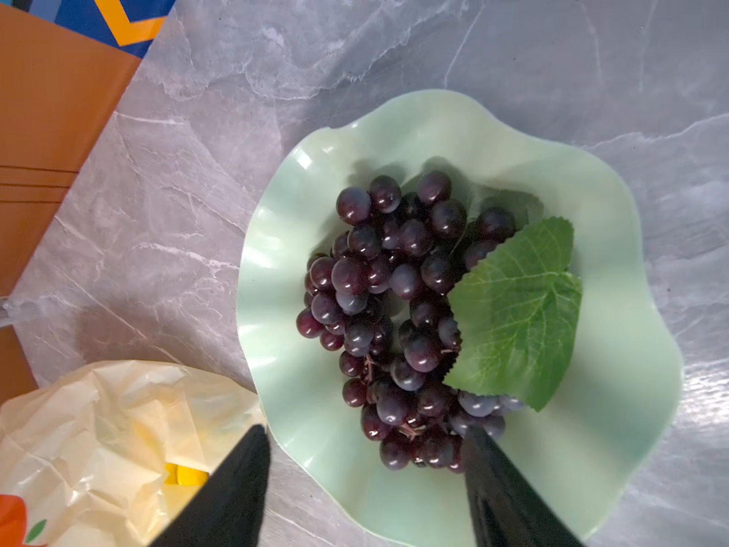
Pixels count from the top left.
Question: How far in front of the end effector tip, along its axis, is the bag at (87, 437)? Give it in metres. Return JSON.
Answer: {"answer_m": 0.118}

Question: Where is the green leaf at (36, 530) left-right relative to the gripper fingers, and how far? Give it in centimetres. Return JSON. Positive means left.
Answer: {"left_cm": 27.8}

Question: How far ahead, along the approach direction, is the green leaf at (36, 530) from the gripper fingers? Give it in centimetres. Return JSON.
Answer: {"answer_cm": 7.1}

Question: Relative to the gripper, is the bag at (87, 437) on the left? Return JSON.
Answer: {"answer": true}

